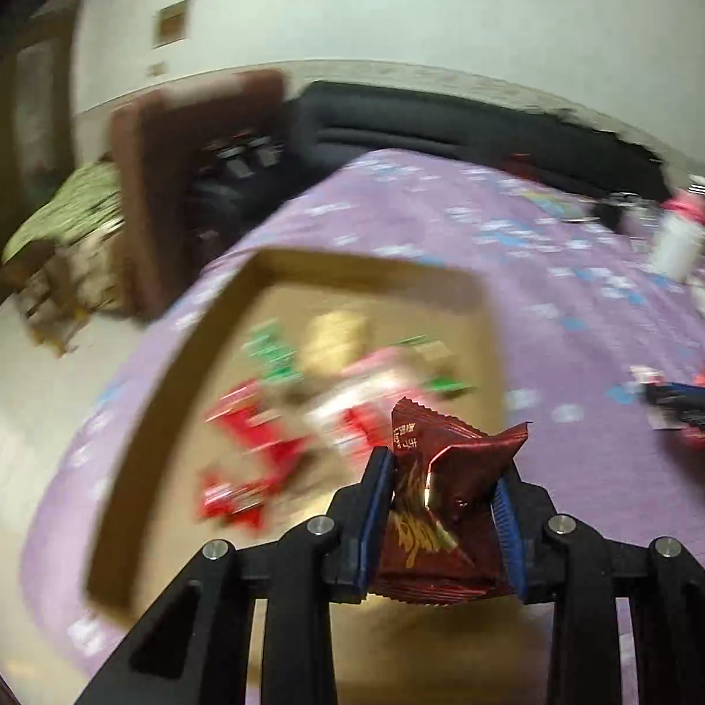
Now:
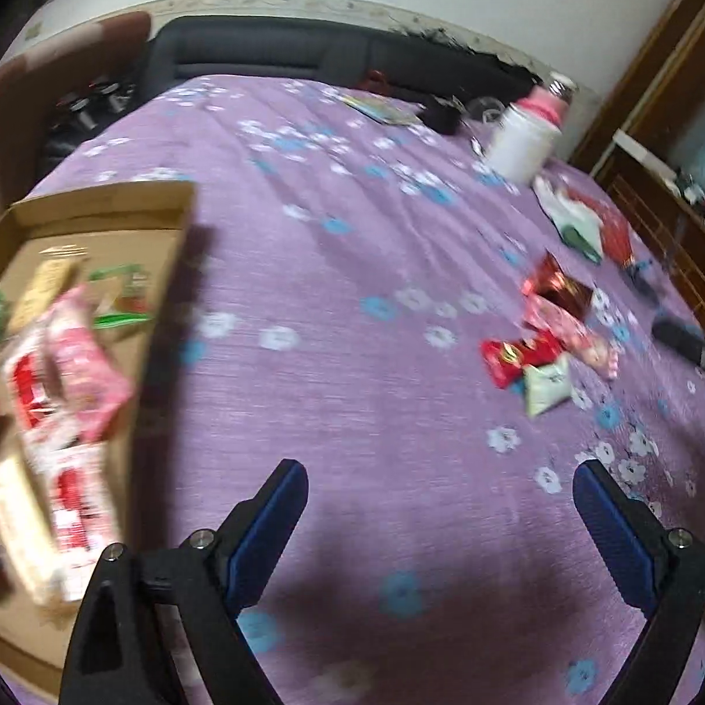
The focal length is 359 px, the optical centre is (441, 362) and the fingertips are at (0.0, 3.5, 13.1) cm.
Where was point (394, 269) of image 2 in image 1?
[621, 364]
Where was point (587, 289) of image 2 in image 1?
out of view
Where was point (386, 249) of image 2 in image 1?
[612, 347]
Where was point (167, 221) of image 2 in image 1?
[456, 304]
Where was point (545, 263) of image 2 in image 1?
out of view
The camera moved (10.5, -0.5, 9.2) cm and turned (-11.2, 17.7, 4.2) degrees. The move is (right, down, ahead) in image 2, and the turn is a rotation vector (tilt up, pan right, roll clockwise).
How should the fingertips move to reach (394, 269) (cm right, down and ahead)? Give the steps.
Match in image 1: (621, 364)
Lens distortion: too large to triangulate
Estimated depth ≈ 26.3 cm
Right of the camera ≈ -3.6 cm
Down from the camera ≈ -7.0 cm
From the fingertips = (right, down, depth) - fingertips = (-3.6, -7.0, 26.3) - (0.0, 3.5, 13.1) = (-3.6, -10.5, 13.2) cm
Would the fingertips close on that exact spot? no
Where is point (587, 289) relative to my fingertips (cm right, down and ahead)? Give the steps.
Match in image 1: out of view, so can't triangulate
Estimated depth ≈ 31.3 cm
Right of the camera ≈ 13.8 cm
Down from the camera ≈ -6.8 cm
From the fingertips = (right, down, depth) - fingertips = (13.8, -6.8, 31.3) - (0.0, 3.5, 13.1) = (13.8, -10.3, 18.2) cm
Would the fingertips close on that exact spot? no
